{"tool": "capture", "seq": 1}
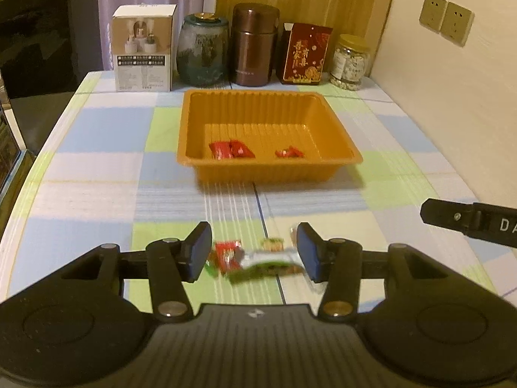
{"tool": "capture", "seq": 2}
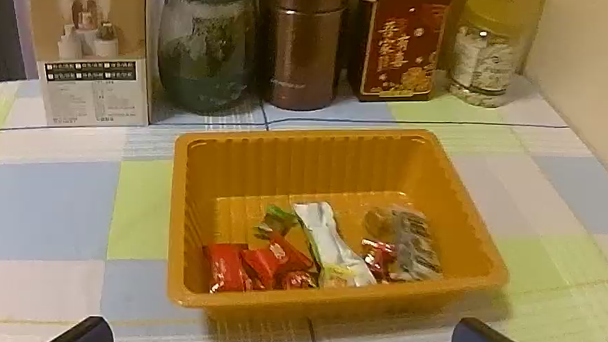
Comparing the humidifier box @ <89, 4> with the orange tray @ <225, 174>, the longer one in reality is the orange tray.
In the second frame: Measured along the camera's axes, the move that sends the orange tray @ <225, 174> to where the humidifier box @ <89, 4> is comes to 14.9cm left, 18.4cm up and 2.3cm back.
